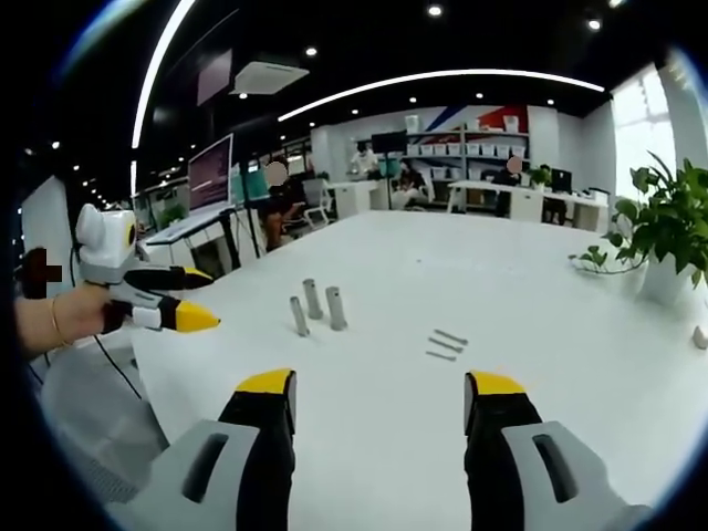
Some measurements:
Find the depth of the spot at pixel (301,285). A rough figure will do. Spell it out.
Answer:
forty-nine centimetres
Estimate the camera's range to the spot at pixel (345,202). A rough figure will do. Spell it out.
Answer:
three hundred sixty-nine centimetres
What's the depth to the spot at pixel (319,318)? A rough figure will do. Spell it out.
Answer:
thirty-eight centimetres
Quick one: depth of the spot at pixel (491,120)? A rough figure will do. Spell it out.
Answer:
four hundred eight centimetres
Could you tell me how far apart the spot at pixel (202,409) and the spot at pixel (491,120) really are? A rough figure will do. Spell it out.
Answer:
six hundred sixteen centimetres
From where this photo was taken, how far away is the spot at pixel (202,409)? A rough figure will do. Spell it out.
Answer:
twenty centimetres
Estimate the true distance between the spot at pixel (404,162) and the spot at pixel (301,285). A rough figure will do. Spell it out.
Answer:
five hundred forty-six centimetres
